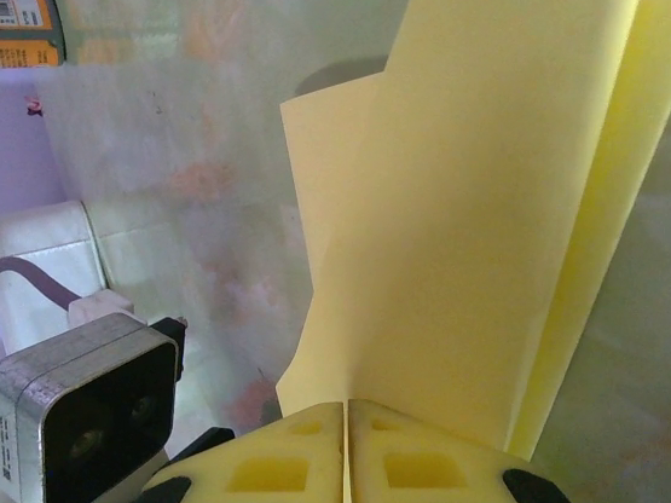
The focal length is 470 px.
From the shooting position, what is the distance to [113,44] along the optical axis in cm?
22.4

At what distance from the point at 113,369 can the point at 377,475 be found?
0.276ft

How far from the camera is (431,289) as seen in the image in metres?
0.080

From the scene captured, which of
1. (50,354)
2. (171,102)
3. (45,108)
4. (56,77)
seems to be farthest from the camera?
(45,108)

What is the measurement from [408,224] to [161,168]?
0.161 meters

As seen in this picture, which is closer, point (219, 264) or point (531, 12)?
point (531, 12)

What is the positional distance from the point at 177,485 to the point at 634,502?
62mm

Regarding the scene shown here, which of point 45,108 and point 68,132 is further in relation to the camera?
point 45,108

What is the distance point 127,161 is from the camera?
260 millimetres

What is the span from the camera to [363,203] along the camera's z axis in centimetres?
8.7

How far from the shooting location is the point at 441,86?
0.069 metres

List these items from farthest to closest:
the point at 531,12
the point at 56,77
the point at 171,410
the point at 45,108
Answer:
the point at 45,108 > the point at 56,77 > the point at 171,410 > the point at 531,12

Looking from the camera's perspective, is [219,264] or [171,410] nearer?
[171,410]

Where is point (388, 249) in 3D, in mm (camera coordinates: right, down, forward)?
(10, 0, 85)

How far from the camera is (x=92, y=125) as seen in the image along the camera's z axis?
324 millimetres

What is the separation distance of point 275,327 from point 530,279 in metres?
0.097

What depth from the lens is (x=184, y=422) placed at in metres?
0.322

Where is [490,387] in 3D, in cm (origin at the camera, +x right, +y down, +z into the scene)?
(2.5, 2.2, 7.6)

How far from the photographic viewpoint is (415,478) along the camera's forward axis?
0.242ft

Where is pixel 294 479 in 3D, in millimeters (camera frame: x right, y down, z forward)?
(-6, 35, 73)

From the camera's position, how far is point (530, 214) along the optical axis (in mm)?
63

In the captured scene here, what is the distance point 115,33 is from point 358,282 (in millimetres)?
194

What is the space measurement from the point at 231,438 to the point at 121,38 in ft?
0.599
